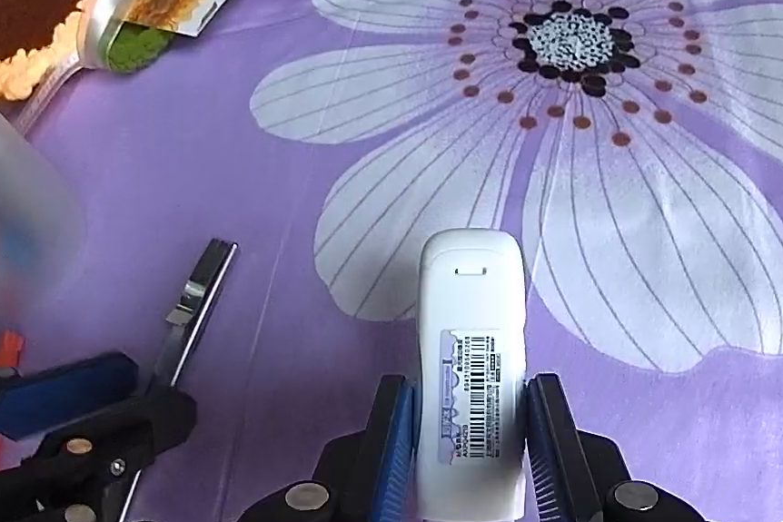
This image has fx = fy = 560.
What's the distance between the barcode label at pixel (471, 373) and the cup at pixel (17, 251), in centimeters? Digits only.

19.0

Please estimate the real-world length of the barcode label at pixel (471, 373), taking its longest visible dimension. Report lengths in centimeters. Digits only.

2.7

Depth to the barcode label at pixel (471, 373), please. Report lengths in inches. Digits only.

4.5

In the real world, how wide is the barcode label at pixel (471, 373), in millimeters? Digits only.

13

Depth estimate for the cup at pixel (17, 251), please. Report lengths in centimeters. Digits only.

16.9

